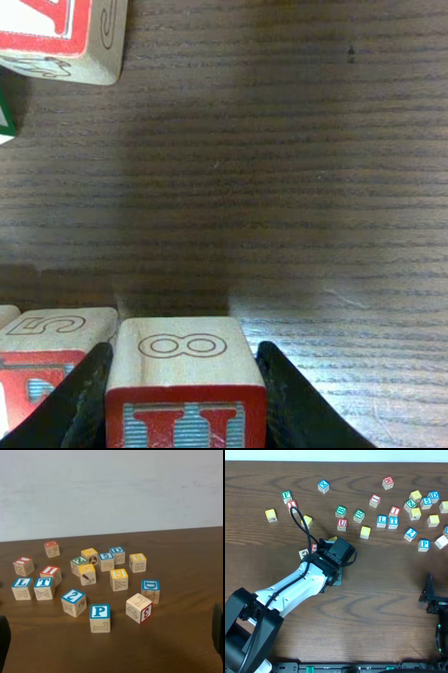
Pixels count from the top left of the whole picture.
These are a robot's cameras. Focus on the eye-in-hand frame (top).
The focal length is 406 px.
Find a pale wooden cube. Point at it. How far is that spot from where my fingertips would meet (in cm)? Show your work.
Where the fingertips would meet: pixel (174, 367), depth ≈ 9.5 cm
Pale wooden cube: pixel (183, 361), depth ≈ 8.1 cm
Ahead = object depth − fingertip depth = 8.1 − 9.5 = -1.4 cm
Right of the fingertips ≈ 0.2 cm
Down from the fingertips ≈ -0.6 cm
Straight-line distance = √(ahead² + right² + down²) = √((-1.4)² + 0.2² + (-0.6)²) = 1.5 cm
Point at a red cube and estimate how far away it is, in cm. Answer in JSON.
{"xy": [38, 30], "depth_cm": 8.4}
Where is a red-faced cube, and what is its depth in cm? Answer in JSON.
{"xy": [40, 372], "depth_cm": 9.4}
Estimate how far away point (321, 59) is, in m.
0.108
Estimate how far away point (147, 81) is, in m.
0.113
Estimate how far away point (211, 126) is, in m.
0.113
